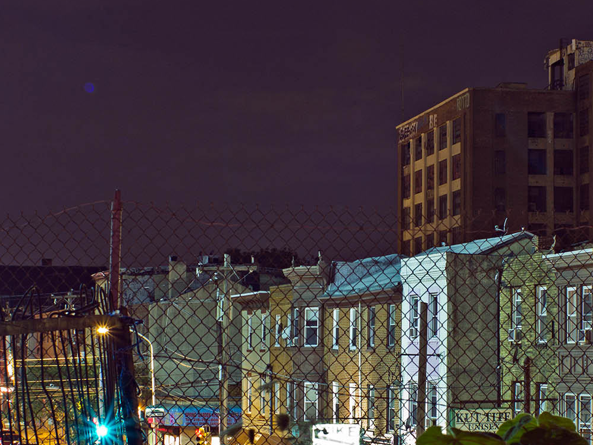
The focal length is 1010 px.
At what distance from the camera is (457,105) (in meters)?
70.3

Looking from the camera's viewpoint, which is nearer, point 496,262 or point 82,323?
point 82,323

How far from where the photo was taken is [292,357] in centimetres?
4070

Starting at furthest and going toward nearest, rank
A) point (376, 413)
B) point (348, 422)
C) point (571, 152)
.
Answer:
point (571, 152) > point (376, 413) > point (348, 422)

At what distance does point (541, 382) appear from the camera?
29.9 metres

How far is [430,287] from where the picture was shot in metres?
32.3

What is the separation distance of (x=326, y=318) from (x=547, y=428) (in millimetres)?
36728

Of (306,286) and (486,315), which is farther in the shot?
(306,286)

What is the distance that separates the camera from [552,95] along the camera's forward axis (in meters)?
69.4

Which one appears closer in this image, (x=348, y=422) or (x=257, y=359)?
(x=348, y=422)

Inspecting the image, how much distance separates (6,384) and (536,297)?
2856cm

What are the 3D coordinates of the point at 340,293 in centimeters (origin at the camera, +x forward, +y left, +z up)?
(3678, -161, -260)

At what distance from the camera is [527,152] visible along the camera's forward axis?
69473mm

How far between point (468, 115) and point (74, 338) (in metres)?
64.9

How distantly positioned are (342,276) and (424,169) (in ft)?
129

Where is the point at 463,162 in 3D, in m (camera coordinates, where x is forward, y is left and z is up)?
(69.32, -11.47, 4.13)

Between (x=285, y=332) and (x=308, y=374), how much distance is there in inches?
103

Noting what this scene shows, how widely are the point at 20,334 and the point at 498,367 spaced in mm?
24740

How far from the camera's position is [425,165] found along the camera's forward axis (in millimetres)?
76182

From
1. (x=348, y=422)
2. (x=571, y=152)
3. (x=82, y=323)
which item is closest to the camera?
(x=82, y=323)

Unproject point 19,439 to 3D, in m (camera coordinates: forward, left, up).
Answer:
(6.32, 1.70, -1.34)

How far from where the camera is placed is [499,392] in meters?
26.4

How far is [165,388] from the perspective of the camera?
46.9 metres
